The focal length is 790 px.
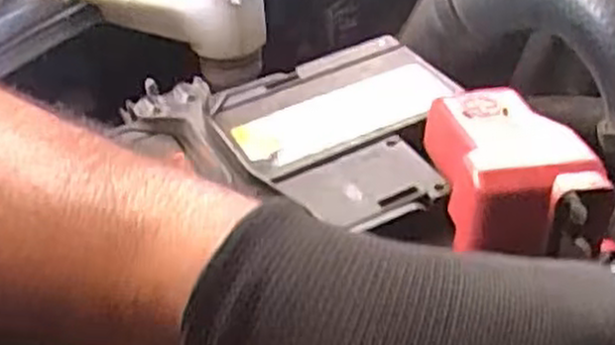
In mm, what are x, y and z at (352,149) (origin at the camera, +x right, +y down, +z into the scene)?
(22, -11, 381)

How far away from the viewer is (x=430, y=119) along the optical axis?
38.9 centimetres

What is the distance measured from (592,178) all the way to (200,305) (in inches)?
7.64

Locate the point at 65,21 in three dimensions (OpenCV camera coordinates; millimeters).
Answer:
(-148, -93, 497)

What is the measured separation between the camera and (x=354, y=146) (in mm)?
381

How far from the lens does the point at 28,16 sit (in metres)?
0.48

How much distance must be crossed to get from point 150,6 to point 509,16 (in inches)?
8.70

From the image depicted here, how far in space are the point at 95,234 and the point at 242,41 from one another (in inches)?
11.94

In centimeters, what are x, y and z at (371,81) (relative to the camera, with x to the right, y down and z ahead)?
(3.4, -4.8, 41.8)

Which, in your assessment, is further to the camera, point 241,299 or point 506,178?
point 506,178

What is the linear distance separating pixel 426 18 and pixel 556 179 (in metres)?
0.23

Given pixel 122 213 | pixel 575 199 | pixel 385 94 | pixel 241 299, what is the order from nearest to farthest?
1. pixel 241 299
2. pixel 122 213
3. pixel 575 199
4. pixel 385 94

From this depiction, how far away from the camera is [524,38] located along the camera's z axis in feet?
1.56

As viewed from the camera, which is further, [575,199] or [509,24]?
[509,24]

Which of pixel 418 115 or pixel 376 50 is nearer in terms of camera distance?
pixel 418 115

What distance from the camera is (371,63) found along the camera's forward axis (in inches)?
17.23

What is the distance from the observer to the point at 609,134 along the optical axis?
410 mm

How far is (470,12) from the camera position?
484mm

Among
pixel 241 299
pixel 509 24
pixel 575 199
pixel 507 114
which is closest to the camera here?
pixel 241 299

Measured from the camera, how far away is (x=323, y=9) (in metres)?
0.61

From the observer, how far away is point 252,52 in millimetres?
507

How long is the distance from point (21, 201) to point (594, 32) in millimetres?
303

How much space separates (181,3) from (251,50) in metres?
0.05
